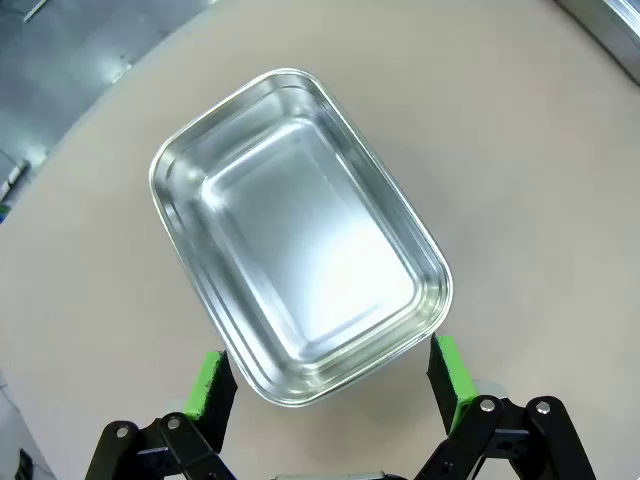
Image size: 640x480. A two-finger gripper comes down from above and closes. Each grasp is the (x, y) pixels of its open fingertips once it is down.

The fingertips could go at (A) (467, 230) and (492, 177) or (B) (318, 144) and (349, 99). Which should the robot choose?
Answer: B

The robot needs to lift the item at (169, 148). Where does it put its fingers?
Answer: [[340, 201], [409, 156]]

